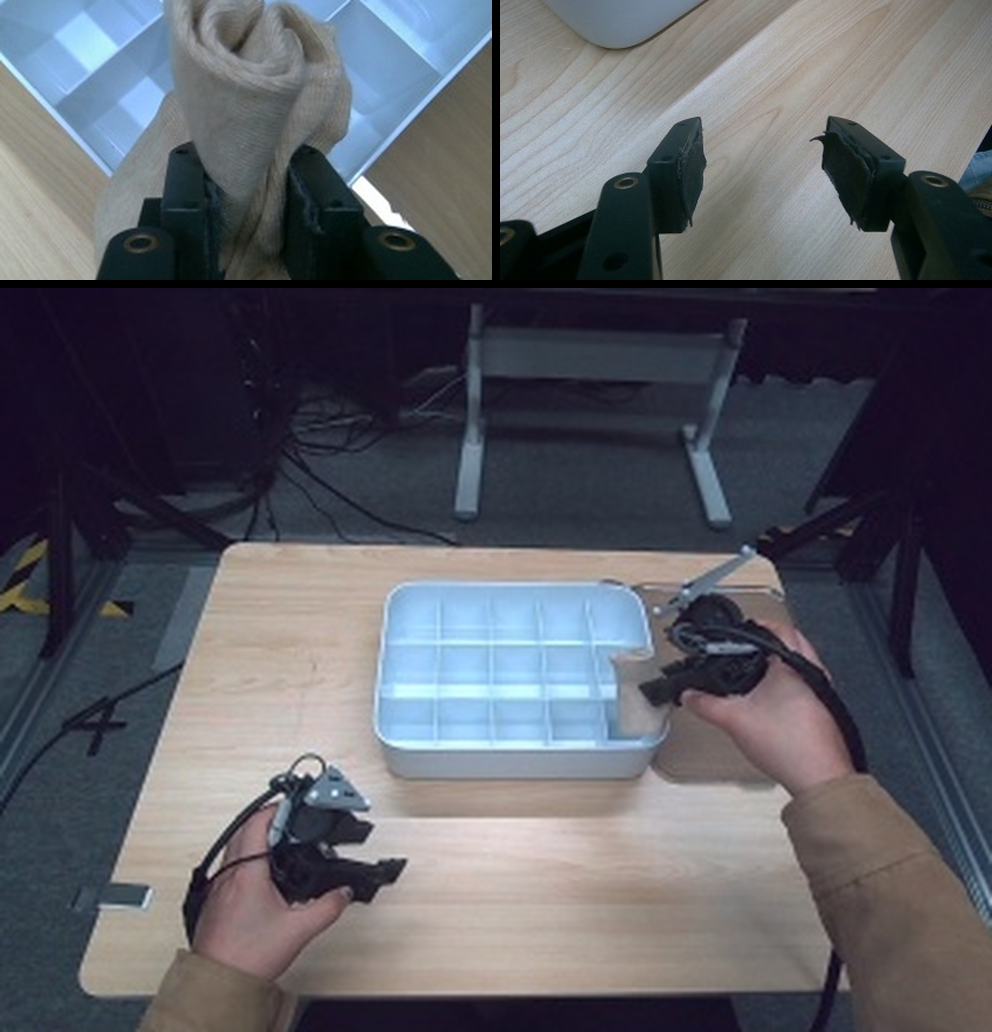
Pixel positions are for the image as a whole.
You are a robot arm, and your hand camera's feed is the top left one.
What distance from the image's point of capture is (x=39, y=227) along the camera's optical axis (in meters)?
0.235

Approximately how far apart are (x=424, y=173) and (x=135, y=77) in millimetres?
191

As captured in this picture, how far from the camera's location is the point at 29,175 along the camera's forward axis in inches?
9.47

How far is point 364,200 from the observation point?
266 mm

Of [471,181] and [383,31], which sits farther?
[471,181]

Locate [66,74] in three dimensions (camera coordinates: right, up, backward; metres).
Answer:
(-0.113, 0.042, -0.253)

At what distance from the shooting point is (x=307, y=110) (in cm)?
8.9

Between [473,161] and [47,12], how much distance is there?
0.282 metres

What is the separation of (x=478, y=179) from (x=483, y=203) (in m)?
0.016

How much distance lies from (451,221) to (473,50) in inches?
4.50

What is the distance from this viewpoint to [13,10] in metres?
0.212

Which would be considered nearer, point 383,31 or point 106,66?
point 106,66

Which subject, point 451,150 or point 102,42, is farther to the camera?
point 451,150

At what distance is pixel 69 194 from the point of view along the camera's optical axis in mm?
242

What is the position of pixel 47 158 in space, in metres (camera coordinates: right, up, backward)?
(-0.122, -0.011, -0.244)

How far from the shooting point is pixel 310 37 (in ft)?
0.293

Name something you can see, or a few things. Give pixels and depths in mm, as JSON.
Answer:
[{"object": "rolled beige cloth", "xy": [251, 89], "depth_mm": 76}]

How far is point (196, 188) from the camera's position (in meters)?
0.078
